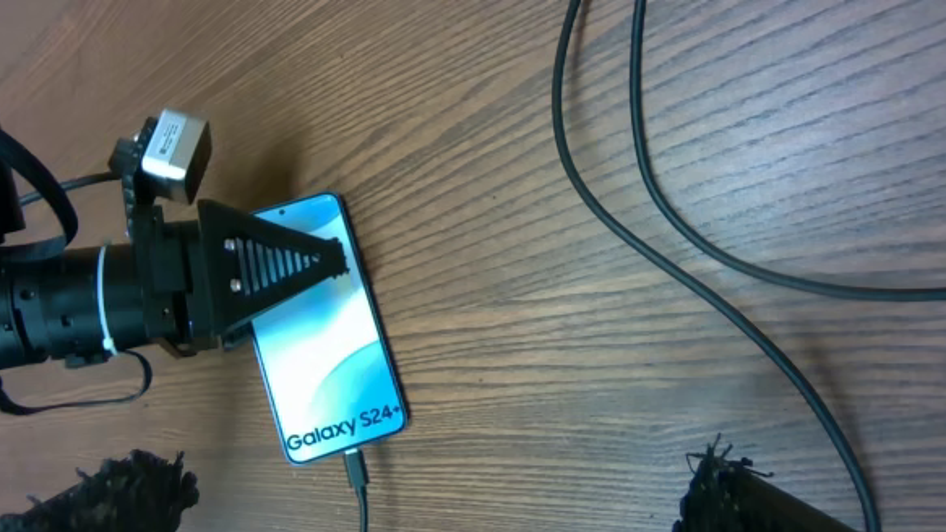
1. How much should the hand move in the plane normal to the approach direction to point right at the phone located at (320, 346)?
7.3 centimetres left; 9.6 centimetres down.
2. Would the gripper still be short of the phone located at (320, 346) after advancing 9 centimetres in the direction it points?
Yes.
